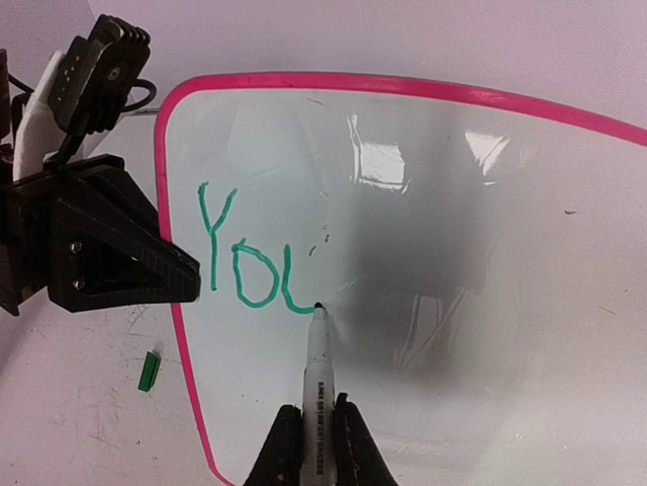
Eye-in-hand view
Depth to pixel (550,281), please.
The distance between the camera and pixel (550,281) comes out to 10.8 cm.

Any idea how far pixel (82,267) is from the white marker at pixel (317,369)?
In the real scene, pixel (82,267) and the white marker at pixel (317,369) are separated by 12.5 cm, point to point.

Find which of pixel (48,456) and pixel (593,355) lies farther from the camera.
Of pixel (48,456) and pixel (593,355), the more remote from the camera is pixel (48,456).

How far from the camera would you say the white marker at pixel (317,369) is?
The camera is separated from the white marker at pixel (317,369) by 10.7 cm.

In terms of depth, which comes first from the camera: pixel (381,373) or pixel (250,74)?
Comparing pixel (381,373) with pixel (250,74), the nearer to the camera is pixel (250,74).

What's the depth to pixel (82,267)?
The camera is separated from pixel (82,267) by 14.5 cm.

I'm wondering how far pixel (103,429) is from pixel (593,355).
In the real scene, pixel (593,355) and pixel (103,429) are separated by 41.0 cm, point to point.

